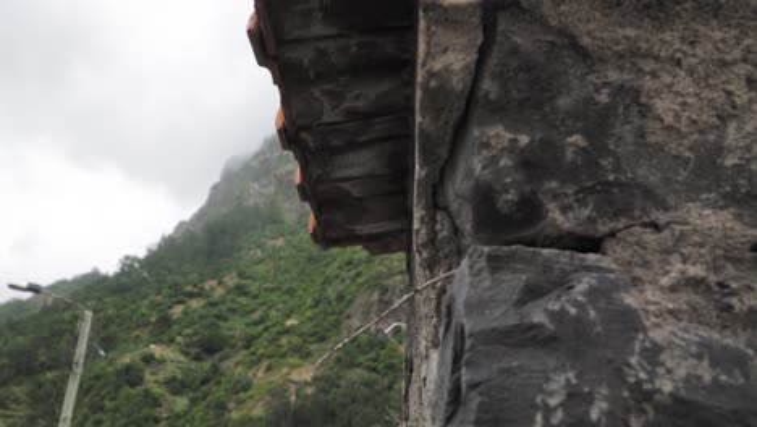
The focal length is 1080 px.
Query: What depth does the camera see the spot at 688,141 at? Roughly is fine. Tell me briefly.
Result: 1.4 m.
Query: What depth does the camera see the thin wire at? Roughly is fine. Tell me briefly.
Result: 1.6 m.
Query: What depth does the camera see the spot at 651,60 at? Roughly is fine. Tell me briefly.
Result: 1.5 m.
Query: What depth does the camera see the spot at 685,330 at? Roughly is fine. Tell me briefly.
Result: 1.3 m.
Query: What depth does the camera see the spot at 751,364 at? Roughly is fine. Tell me briefly.
Result: 1.3 m.
